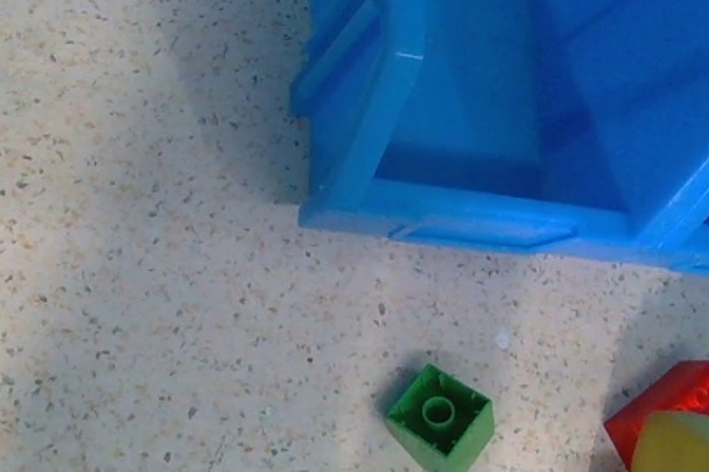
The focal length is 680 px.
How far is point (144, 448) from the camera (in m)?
0.259
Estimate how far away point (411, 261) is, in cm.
31.7
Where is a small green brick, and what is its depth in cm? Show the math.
Location: (442, 420)
Endpoints: (402, 395), (480, 451)
Size in the image = √((480 - 402)² + (451 - 395)²) = 96 px
Real size ≈ 3.8 cm
Distance from the camera = focal length × real size / size in the image = 680 × 3.8 / 96 = 26.9 cm
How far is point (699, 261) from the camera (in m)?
0.322
